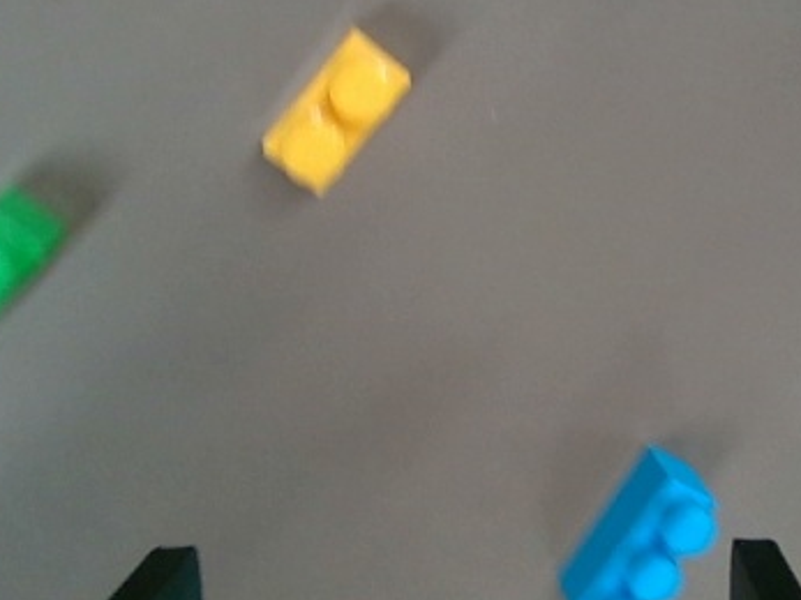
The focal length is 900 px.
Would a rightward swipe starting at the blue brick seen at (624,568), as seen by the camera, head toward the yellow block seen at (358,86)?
no
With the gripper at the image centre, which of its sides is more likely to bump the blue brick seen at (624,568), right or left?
right
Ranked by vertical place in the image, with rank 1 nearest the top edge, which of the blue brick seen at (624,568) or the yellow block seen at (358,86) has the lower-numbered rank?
the yellow block
